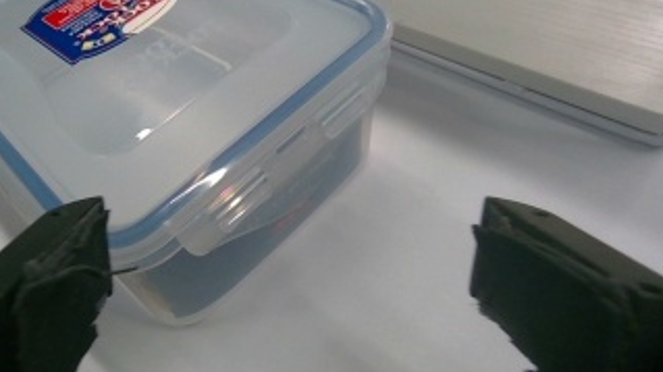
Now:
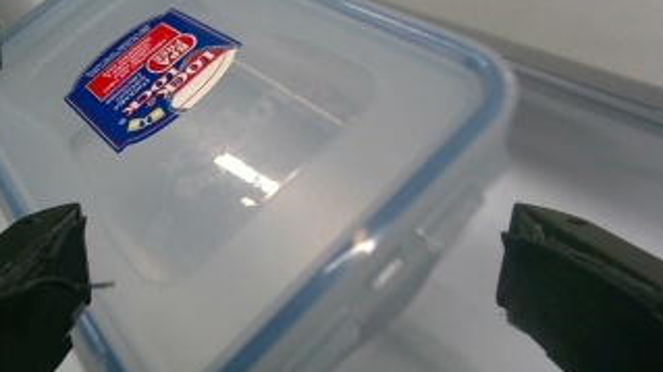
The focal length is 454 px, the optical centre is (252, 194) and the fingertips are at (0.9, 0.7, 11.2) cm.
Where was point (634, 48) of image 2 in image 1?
[488, 35]
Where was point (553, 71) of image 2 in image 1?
[432, 51]
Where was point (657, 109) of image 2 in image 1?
[504, 79]
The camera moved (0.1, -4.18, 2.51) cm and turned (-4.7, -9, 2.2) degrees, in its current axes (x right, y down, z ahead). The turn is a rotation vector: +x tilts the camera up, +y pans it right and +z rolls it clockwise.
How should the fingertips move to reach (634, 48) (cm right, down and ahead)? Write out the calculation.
Same point in image 1: (488, 35)
Lens distortion: small
Without the rotation = (488, 35) rotated by (4.7, 9, -2.2) degrees = (590, -39)
Parallax in y = -39 - 48 = -87 px
Pixels from centre = -39 - 194 = -233 px
Depth = (focal length * move down - pixels from centre * move ahead) / parallax = (454 * (-4.18) - (-233) * 2.51) / (-87) = (-1897.72 - (-584.83)) / (-87) = -1312.89 / (-87) = 15.1 cm
Right of the camera ≈ 12.9 cm
Down from the camera ≈ -4.9 cm
From the fingertips = (right, down, depth) - fingertips = (12.9, -4.9, 15.1) - (0.9, 0.7, 11.2) = (12.0, -5.6, 3.9) cm
Is that point where the fingertips would close? no
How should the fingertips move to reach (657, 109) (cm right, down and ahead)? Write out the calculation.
Same point in image 1: (504, 79)
Lens distortion: small
Without the rotation = (504, 79) rotated by (4.7, 9, -2.2) degrees = (610, 10)
Parallax in y = 10 - 109 = -99 px
Pixels from centre = 10 - 194 = -184 px
Depth = (focal length * move down - pixels from centre * move ahead) / parallax = (454 * (-4.18) - (-184) * 2.51) / (-99) = (-1897.72 - (-461.84)) / (-99) = -1435.88 / (-99) = 14.5 cm
Right of the camera ≈ 13.1 cm
Down from the camera ≈ -2.8 cm
From the fingertips = (right, down, depth) - fingertips = (13.1, -2.8, 14.5) - (0.9, 0.7, 11.2) = (12.2, -3.5, 3.3) cm
Is that point where the fingertips would close? no
